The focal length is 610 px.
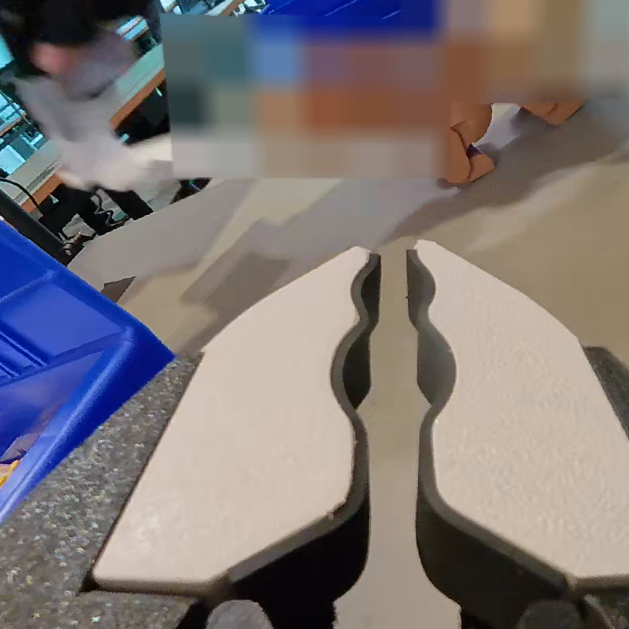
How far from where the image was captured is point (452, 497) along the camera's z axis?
71 mm

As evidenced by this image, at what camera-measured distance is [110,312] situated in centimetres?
19.4

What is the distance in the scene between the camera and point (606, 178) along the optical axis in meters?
0.266

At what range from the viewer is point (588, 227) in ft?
0.825

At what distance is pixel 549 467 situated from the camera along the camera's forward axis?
0.238ft

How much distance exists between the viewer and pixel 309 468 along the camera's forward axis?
0.077m

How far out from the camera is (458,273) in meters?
0.113

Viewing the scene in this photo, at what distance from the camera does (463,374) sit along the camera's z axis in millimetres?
88
